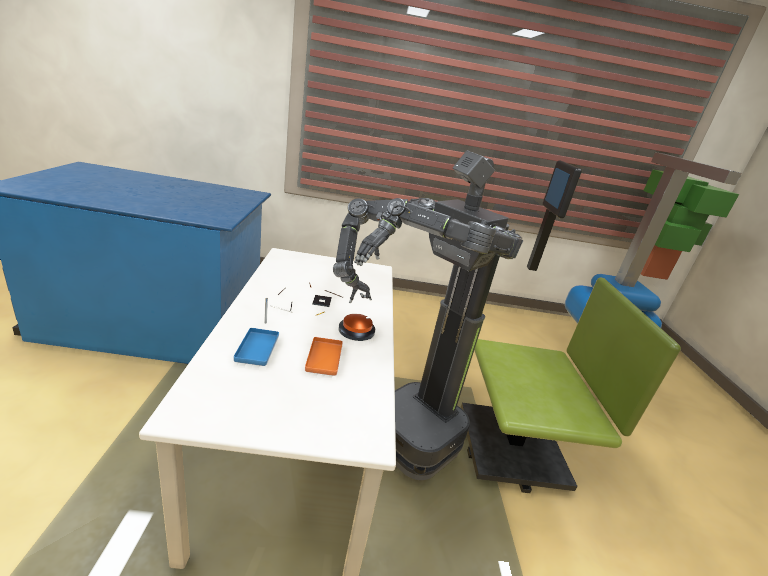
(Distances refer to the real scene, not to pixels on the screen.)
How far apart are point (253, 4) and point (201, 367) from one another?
9.542 ft

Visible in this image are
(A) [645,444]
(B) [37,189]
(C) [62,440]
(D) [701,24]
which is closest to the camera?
(C) [62,440]

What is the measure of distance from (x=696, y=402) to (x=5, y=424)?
178.10 inches

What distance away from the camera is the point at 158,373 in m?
2.547

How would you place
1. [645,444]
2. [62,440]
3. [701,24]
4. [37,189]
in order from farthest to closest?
[701,24] → [645,444] → [37,189] → [62,440]

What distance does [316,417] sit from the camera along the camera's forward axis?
1.421 metres

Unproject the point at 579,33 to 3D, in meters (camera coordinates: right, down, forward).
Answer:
(1.484, -1.932, 3.113)

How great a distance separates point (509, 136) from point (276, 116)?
1964 mm

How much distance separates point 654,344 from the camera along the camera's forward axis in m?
1.818

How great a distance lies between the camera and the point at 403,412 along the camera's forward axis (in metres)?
2.228

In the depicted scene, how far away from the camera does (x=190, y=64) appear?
3280 millimetres

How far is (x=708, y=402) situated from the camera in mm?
3262

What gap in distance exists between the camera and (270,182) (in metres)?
3.687

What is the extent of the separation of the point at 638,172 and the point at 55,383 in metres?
4.537

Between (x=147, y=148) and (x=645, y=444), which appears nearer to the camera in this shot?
(x=645, y=444)

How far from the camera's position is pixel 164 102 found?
3405 mm

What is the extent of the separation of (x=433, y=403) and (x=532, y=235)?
2281mm

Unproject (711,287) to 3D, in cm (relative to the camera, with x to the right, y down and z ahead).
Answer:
(299.1, -0.5, 374.5)

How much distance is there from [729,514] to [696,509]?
7.59 inches

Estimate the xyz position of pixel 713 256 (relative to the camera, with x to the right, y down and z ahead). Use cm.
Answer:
(303.3, -29.0, 377.4)

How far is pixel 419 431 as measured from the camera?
2122 millimetres

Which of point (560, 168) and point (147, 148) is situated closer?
point (560, 168)

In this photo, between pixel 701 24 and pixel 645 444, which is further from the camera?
pixel 701 24
